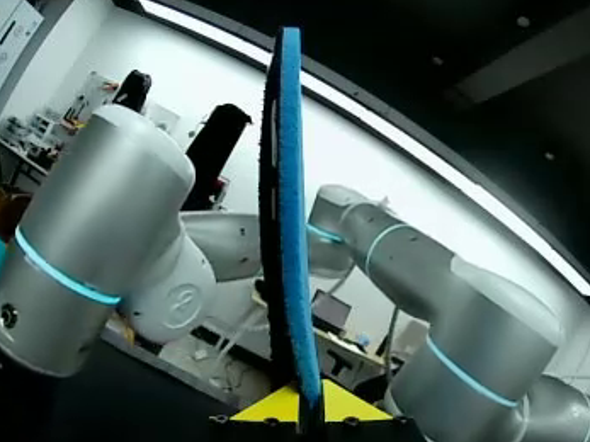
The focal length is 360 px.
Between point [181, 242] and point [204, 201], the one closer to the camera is point [181, 242].
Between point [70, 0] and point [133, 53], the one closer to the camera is point [70, 0].
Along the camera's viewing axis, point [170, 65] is 3.20 m out.
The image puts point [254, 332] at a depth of 3.07 m.
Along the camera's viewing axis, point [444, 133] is 3.06 m out.
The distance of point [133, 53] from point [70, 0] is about 0.95 m.
